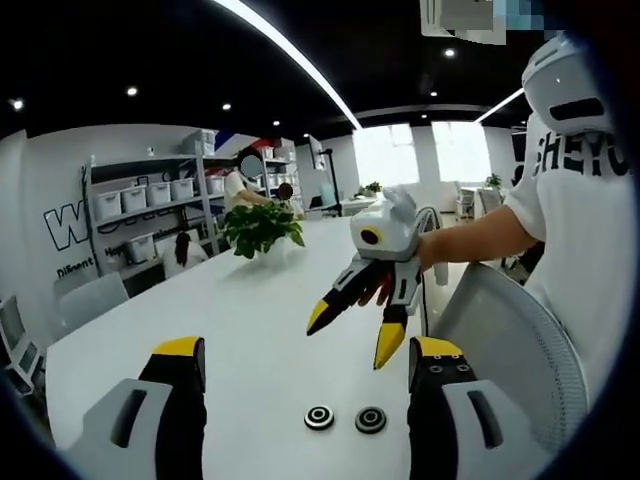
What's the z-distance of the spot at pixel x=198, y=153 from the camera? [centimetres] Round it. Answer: About 220 cm.
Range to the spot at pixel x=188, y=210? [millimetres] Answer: About 2615 mm.
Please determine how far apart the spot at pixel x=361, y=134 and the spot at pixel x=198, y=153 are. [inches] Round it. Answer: About 183 in.
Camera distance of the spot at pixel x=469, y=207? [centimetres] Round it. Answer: About 404 cm.
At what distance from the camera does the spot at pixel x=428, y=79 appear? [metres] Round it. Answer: About 2.87 m.
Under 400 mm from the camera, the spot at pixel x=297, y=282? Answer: Nope.
